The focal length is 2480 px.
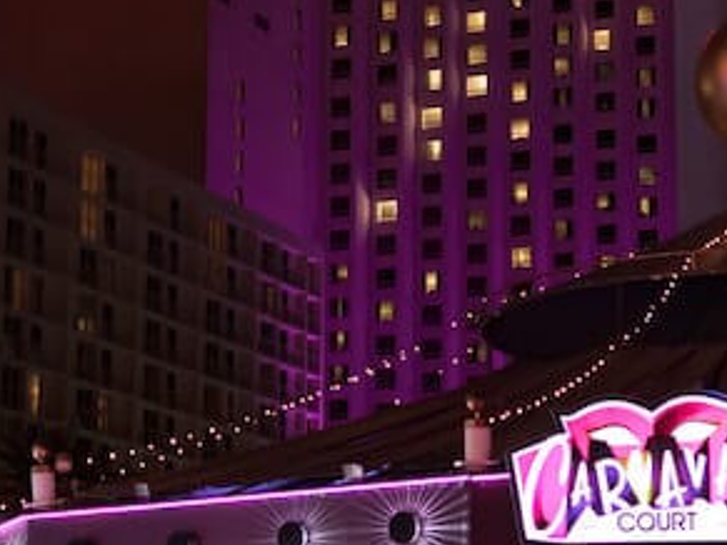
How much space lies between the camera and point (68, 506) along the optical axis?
29.8 metres

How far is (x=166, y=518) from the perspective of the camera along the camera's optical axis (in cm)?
2858

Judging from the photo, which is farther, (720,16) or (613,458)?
(720,16)

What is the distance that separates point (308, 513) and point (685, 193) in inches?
1122

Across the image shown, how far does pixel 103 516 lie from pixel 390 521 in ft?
13.3

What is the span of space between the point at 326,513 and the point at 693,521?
430 centimetres

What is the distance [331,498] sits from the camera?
90.0 feet

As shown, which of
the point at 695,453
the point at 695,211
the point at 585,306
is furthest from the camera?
the point at 695,211

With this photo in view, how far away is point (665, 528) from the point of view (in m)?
25.5

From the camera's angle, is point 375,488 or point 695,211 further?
point 695,211

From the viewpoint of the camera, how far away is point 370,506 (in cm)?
2710

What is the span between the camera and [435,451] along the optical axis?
28.8m

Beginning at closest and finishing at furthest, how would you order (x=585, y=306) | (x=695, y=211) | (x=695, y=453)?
(x=695, y=453) → (x=585, y=306) → (x=695, y=211)

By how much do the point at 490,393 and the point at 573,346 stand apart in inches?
68.1

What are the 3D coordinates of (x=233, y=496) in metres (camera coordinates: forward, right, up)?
(28.07, -1.47, -2.53)

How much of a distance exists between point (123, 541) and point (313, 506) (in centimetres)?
270

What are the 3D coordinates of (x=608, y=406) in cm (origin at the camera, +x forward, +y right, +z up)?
(2568, 254, -139)

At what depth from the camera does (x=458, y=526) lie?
2649cm

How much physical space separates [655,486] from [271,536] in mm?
4689

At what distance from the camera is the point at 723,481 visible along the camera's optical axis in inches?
997

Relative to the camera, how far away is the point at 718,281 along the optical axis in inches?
1217

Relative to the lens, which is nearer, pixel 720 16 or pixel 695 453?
pixel 695 453

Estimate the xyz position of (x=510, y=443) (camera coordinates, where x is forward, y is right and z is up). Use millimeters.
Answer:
(27650, 1647, -1912)
